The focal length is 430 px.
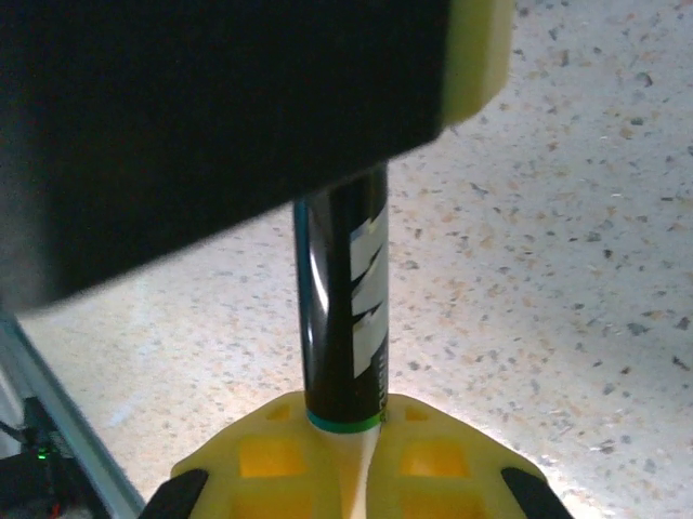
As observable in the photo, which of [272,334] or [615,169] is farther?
[272,334]

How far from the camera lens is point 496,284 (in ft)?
0.443

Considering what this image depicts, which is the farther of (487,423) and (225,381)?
(225,381)

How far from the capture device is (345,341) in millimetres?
71

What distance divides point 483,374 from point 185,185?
0.131 m

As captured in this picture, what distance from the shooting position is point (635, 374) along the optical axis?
0.112 metres

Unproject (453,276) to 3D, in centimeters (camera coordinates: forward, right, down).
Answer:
(14.5, 3.6, 0.4)

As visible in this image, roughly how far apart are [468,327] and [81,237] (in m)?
0.131

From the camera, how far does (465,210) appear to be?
141mm

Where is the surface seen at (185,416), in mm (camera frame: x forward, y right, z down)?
(260, -100, 94)

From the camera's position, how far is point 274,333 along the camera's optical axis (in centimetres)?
20.4

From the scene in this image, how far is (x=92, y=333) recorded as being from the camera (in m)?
0.353

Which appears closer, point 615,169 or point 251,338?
point 615,169

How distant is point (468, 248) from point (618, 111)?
0.056 metres

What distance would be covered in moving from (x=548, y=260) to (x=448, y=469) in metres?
0.079

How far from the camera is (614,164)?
11.4 centimetres

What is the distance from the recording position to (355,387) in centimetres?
7.3

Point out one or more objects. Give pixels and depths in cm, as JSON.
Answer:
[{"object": "black pen", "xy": [341, 314], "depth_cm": 7.0}]
